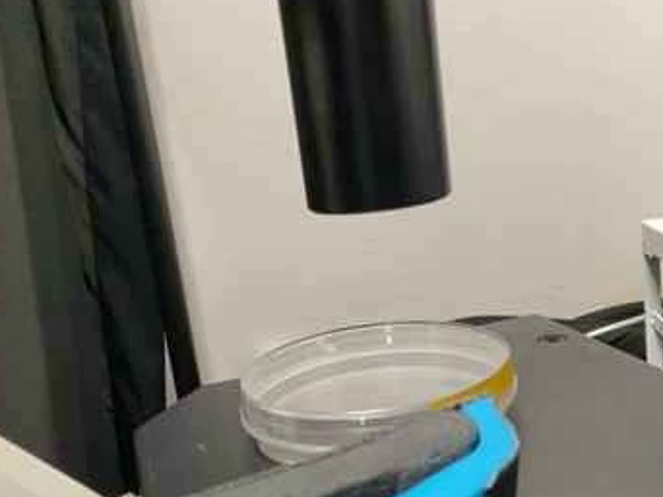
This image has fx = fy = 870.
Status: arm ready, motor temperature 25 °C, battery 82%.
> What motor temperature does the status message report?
The motor temperature is 25 °C.
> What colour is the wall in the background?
The wall is off-white.
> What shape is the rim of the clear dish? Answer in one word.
Round
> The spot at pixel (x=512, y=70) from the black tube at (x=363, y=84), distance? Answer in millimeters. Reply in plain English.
The spot at pixel (x=512, y=70) and the black tube at (x=363, y=84) are 606 millimetres apart.
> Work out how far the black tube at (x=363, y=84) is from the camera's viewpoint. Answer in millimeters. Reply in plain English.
The black tube at (x=363, y=84) has a depth from the camera of 226 millimetres.
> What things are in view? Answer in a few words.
Clear dish, black cylinder, dark curtain, grey platform, gripper finger
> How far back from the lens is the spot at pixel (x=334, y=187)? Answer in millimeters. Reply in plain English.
The distance from the camera to the spot at pixel (x=334, y=187) is 234 millimetres.
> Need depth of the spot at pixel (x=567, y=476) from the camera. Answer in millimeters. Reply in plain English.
The picture puts the spot at pixel (x=567, y=476) at a depth of 216 millimetres.
